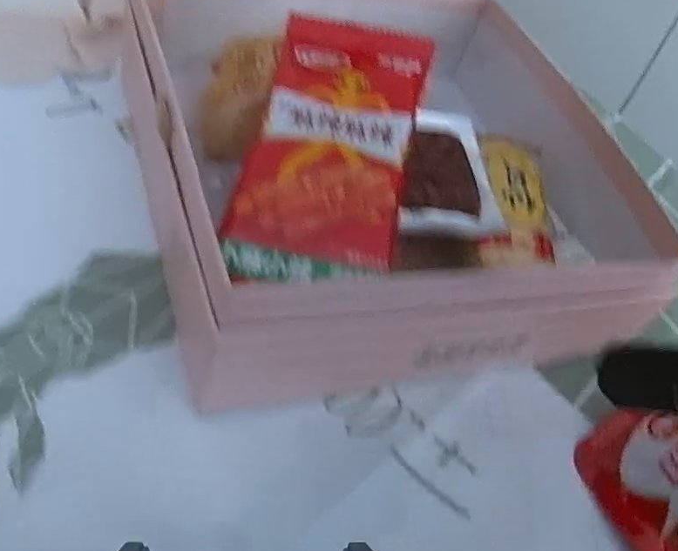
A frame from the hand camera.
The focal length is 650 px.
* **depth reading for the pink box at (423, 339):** 21.1 centimetres
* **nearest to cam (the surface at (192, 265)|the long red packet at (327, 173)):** The surface at (192, 265)
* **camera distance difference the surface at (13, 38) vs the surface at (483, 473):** 7.4 centimetres
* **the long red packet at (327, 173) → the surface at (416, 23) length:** 15.6 centimetres
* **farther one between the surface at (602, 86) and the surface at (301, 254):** The surface at (602, 86)
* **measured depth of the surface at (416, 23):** 33.9 centimetres
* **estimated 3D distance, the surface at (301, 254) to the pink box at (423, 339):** 4.8 centimetres
